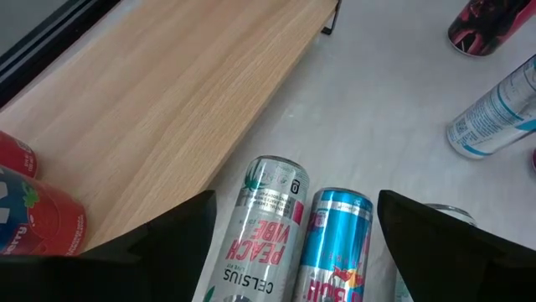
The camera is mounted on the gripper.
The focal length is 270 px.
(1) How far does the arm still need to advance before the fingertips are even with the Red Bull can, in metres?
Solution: 0.072
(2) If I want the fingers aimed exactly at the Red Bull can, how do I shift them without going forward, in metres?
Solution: right: 0.035; down: 0.077
